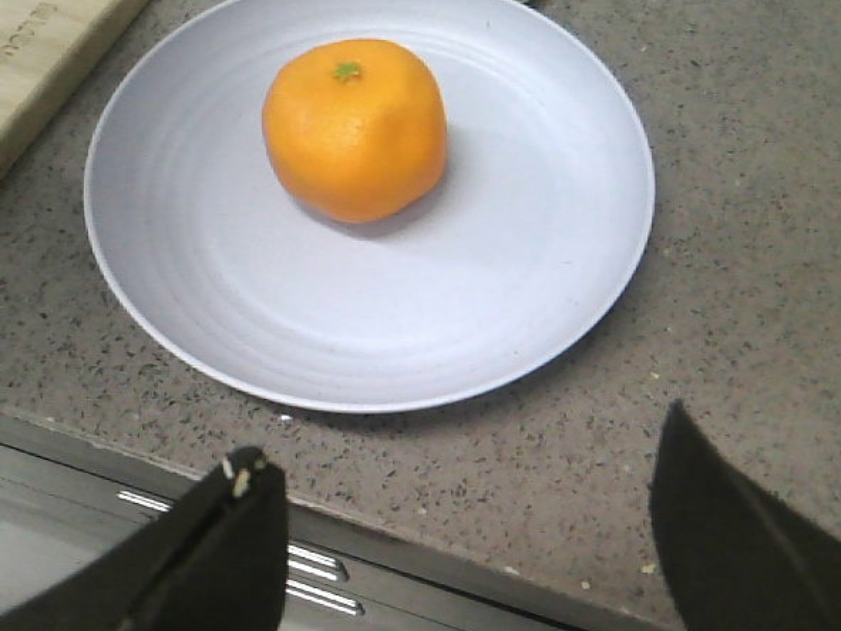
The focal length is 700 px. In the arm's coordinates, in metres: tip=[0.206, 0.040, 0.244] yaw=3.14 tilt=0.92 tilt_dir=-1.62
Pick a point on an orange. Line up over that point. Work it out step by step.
Orange: pixel (352, 110)
Where the gripper would land: (447, 618)
Error right in the image ≈ -0.035 m
Error up in the image ≈ 0.164 m
Image right, in the arm's axes = (cos(yaw), sin(yaw)) = (cos(3.14), sin(3.14)) = (-1.000, 0.002)
Image up, in the arm's axes = (-sin(yaw), cos(yaw)) = (-0.002, -1.000)
Move = error right * image right + error up * image up = -0.035 * (-1.000, 0.002) + 0.164 * (-0.002, -1.000) = (0.035, -0.164) m
Target = tip + move = (0.206, 0.040) + (0.035, -0.164) = (0.241, -0.124) m
Distance to move = sqrt(0.035^2 + (-0.164)^2) = 0.168 m
Lined up already (within 0.02 m)? 0.168 >= 0.02, so no
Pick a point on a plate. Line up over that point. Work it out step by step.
Plate: pixel (431, 305)
Where the gripper would land: (447, 618)
Error right in the image ≈ -0.005 m
Error up in the image ≈ 0.116 m
Image right, in the arm's axes = (cos(yaw), sin(yaw)) = (cos(3.14), sin(3.14)) = (-1.000, 0.002)
Image up, in the arm's axes = (-sin(yaw), cos(yaw)) = (-0.002, -1.000)
Move = error right * image right + error up * image up = -0.005 * (-1.000, 0.002) + 0.116 * (-0.002, -1.000) = (0.005, -0.116) m
Target = tip + move = (0.206, 0.040) + (0.005, -0.116) = (0.211, -0.076) m
Distance to move = sqrt(0.005^2 + (-0.116)^2) = 0.116 m
Lined up already (within 0.02 m)? 0.116 >= 0.02, so no
